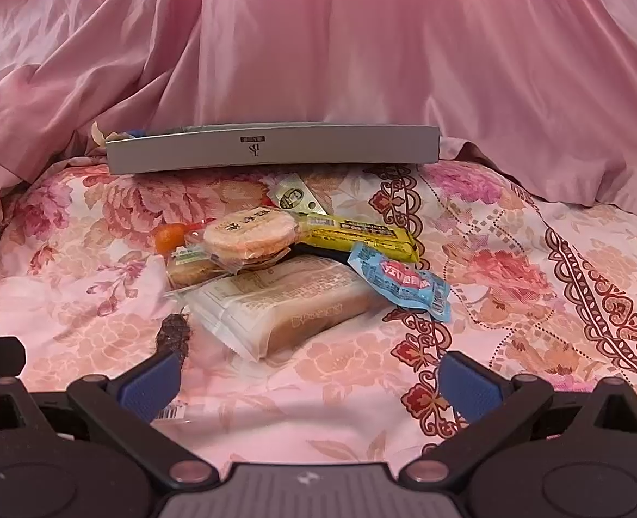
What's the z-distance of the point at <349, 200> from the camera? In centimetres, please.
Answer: About 38.9 cm.
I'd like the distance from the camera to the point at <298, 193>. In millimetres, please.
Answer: About 393 mm.
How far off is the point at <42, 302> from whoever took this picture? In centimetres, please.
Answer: About 30.1 cm.
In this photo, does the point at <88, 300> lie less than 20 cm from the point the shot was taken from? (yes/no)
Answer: No.
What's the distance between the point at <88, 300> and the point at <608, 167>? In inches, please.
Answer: About 27.0 in.
